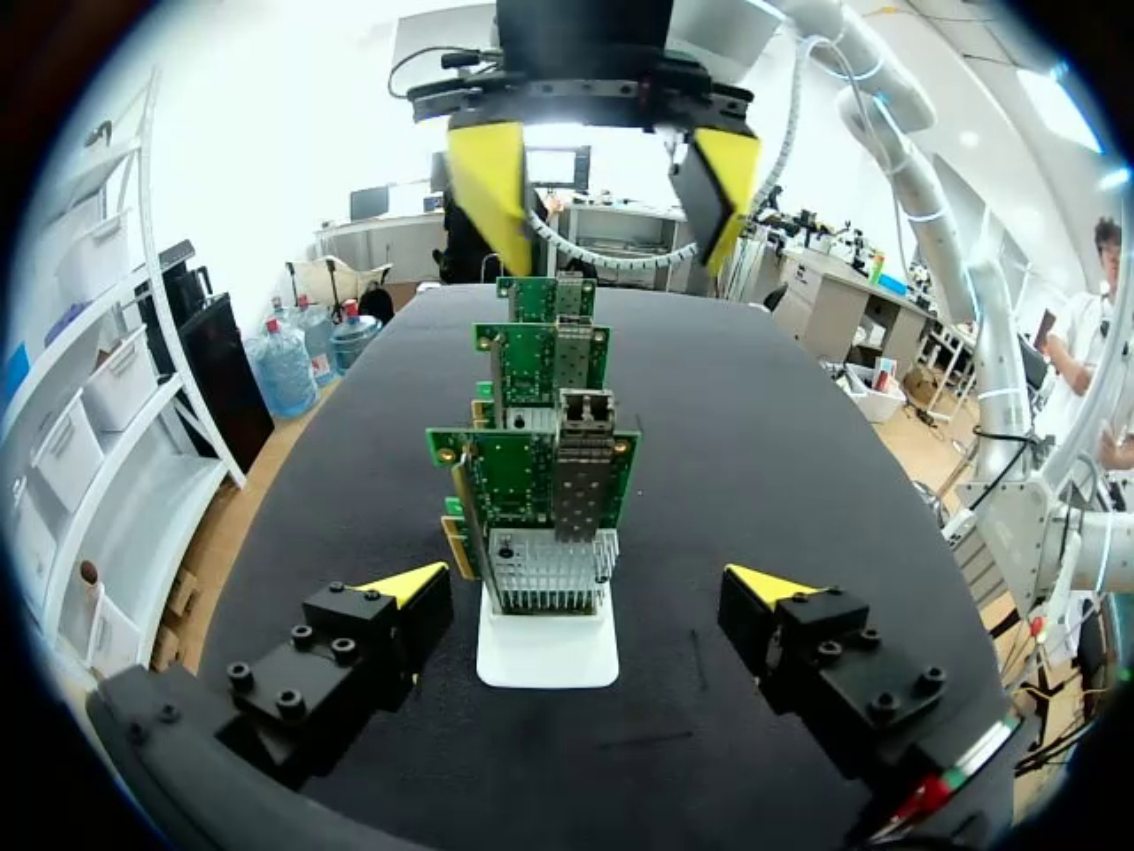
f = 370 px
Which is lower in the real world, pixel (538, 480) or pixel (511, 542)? pixel (511, 542)
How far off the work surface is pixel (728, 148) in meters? 0.239 m
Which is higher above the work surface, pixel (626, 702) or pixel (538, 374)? pixel (538, 374)
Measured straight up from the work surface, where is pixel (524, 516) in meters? 0.111 m
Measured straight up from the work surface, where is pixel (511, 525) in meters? 0.106 m
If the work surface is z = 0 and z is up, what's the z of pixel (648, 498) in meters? 0.000 m
